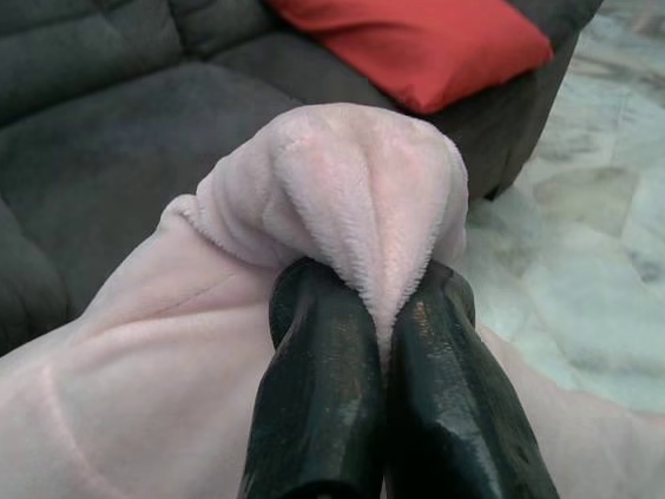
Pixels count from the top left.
Can you tell how much farther the camera is from pixel (169, 100) than from pixel (32, 273)?
It's 34 cm farther away.

For this photo, is pixel (636, 333) or pixel (630, 250) closer to the camera?
Pixel (636, 333), I think.

Could you tell me how far apart pixel (32, 273) and pixel (548, 283) really are?
Roughly 103 cm in a straight line.

How far does the camera sit from pixel (548, 283)?
About 112 cm from the camera.

Looking at this photo, is pixel (71, 263) or pixel (495, 90) farther from where the picture was taken?
Pixel (495, 90), I'd say.

